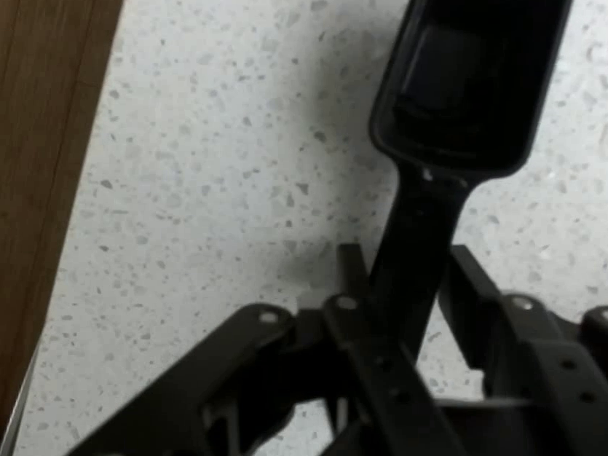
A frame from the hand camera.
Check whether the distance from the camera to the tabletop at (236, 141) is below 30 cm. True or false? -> True.
